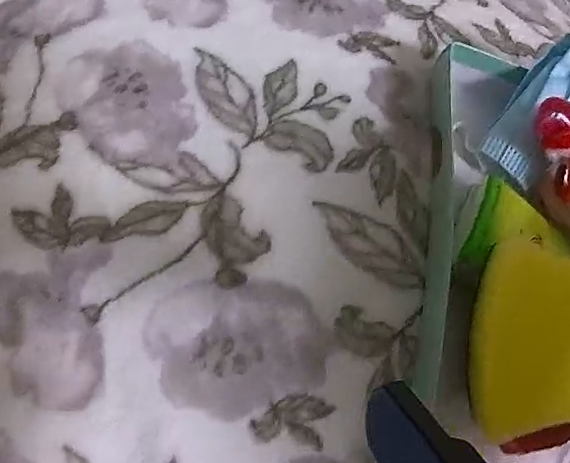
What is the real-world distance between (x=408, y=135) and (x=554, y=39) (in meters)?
0.17

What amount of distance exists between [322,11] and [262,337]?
181mm

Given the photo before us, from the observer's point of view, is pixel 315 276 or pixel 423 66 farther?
pixel 423 66

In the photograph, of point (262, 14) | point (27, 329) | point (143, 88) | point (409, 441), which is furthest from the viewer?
point (262, 14)

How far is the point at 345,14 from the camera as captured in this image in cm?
26.8

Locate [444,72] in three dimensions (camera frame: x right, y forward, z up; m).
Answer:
(0.082, 0.231, 0.076)

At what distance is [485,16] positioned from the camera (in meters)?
0.29

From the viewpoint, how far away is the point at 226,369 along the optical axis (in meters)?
0.19

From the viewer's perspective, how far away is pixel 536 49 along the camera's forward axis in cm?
29.5

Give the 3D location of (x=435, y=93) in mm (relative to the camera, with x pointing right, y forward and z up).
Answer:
(79, 244, 68)

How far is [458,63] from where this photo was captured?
24.6 cm

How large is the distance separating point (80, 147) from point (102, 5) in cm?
9.2

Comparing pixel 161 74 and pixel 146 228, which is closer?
pixel 146 228

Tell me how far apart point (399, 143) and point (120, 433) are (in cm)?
18.3

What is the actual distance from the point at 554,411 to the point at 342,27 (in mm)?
214

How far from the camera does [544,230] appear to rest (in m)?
0.21

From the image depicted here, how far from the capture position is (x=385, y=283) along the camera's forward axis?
218 mm

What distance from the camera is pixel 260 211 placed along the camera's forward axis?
0.22 meters

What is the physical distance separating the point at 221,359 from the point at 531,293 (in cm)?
12.1

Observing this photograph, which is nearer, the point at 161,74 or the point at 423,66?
the point at 161,74

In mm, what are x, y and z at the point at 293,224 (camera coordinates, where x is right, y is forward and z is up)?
(4, 218, 3)

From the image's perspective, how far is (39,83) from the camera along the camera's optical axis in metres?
0.22

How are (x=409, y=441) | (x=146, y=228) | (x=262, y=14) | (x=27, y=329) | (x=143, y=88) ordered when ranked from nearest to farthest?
(x=409, y=441), (x=27, y=329), (x=146, y=228), (x=143, y=88), (x=262, y=14)
